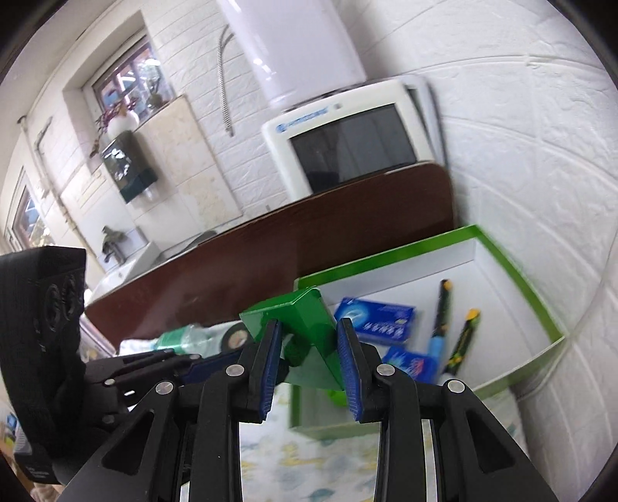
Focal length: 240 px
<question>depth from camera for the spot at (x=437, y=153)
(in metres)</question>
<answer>0.280m.</answer>
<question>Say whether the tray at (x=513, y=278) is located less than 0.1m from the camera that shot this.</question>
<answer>No.</answer>
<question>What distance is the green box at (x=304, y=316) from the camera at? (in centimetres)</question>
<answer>10.8cm.</answer>
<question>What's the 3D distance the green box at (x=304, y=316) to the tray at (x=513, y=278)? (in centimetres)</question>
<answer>26.3cm.</answer>
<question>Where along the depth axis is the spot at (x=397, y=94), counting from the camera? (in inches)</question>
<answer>10.0in.</answer>
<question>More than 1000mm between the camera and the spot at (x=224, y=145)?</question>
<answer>No.</answer>
